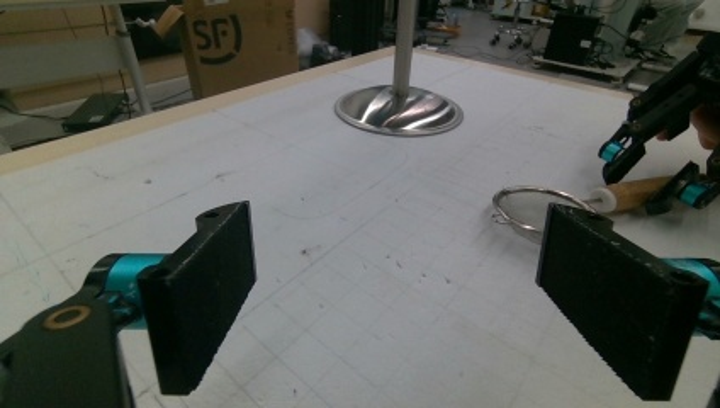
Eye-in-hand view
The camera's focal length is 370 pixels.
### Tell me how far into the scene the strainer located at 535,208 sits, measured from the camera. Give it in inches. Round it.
Approximately 11 in.

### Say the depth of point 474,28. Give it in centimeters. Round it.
The camera is 355 cm from point 474,28.

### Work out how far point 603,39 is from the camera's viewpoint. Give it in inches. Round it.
Its depth is about 111 in.

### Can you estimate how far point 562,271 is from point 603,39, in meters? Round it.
Straight line: 3.52 m.

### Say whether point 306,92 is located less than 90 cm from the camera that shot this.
yes

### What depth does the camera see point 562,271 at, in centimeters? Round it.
Depth: 9 cm.

